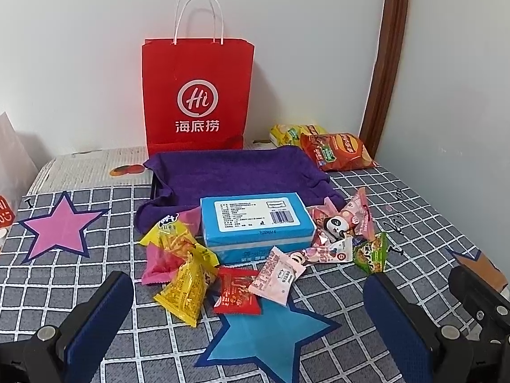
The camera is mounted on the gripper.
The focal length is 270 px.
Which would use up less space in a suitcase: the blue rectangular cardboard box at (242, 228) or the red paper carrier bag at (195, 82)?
The blue rectangular cardboard box

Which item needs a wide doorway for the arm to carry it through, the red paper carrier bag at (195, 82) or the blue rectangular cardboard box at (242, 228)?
The red paper carrier bag

